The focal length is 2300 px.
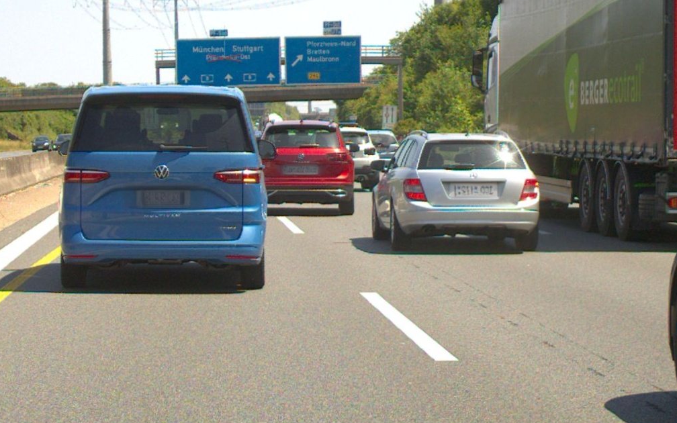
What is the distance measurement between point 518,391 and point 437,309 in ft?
18.8

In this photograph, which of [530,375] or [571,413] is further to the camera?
[530,375]

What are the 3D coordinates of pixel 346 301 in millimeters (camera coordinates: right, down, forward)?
(71, 754, 19612)

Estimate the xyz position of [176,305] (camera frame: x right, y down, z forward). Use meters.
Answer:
(-1.35, 0.77, 19.18)

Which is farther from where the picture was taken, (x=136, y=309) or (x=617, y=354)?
(x=136, y=309)

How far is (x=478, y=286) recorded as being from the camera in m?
21.4

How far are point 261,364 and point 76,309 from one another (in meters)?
4.43

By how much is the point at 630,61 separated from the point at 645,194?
1.95 m

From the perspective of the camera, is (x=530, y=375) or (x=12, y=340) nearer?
(x=530, y=375)

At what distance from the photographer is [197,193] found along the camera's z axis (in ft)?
67.1

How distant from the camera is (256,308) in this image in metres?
18.8

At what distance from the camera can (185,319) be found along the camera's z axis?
17.7 m

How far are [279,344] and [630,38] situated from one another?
1652 centimetres

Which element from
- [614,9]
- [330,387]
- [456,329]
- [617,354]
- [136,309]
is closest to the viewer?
[330,387]

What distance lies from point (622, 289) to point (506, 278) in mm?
1442

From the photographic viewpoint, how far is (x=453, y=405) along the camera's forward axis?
489 inches

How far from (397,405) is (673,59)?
52.2ft

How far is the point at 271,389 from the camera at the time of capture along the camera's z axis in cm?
1307

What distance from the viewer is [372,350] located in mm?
15422

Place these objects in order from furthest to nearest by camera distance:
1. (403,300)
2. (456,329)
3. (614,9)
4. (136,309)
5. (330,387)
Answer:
(614,9) > (403,300) > (136,309) > (456,329) > (330,387)

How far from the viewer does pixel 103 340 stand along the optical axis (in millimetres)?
15829

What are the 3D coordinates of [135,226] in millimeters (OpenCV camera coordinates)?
(-1793, 134, 20292)

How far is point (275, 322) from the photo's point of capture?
1743 cm
